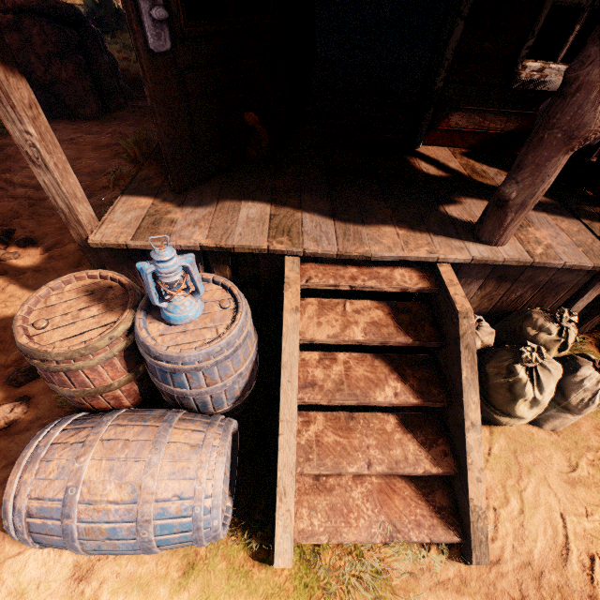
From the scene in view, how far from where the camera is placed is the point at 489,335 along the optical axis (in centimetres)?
244

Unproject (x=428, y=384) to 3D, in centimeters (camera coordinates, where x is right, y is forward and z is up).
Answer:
(90, 210, -59)

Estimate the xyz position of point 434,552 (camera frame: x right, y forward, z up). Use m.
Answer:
(0.82, 1.83, -1.54)

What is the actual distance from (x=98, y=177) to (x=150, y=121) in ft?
7.07

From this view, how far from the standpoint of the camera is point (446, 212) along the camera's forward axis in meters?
2.60

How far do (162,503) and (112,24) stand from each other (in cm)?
1293

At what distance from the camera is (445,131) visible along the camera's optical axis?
11.2ft

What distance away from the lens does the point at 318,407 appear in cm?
239

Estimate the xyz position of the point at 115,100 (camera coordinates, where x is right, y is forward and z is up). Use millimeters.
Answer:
(-3615, 5887, 3909)

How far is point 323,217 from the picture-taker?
8.01 feet

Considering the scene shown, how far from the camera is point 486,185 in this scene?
298cm

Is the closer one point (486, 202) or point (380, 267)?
point (380, 267)

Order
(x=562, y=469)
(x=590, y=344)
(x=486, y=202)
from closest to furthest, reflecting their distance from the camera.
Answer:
1. (x=562, y=469)
2. (x=486, y=202)
3. (x=590, y=344)

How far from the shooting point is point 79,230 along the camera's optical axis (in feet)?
7.04

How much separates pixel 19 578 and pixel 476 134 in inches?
204

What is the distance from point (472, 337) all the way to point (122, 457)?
2121mm

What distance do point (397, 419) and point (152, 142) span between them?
17.3 feet

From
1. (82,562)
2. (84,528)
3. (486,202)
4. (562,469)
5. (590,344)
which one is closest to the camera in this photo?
(84,528)

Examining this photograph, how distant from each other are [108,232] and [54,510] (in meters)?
1.66

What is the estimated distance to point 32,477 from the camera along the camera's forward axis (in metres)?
1.44

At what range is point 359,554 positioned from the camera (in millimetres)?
1807

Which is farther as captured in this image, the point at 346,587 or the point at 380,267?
the point at 380,267

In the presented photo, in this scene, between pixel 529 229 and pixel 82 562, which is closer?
pixel 82 562
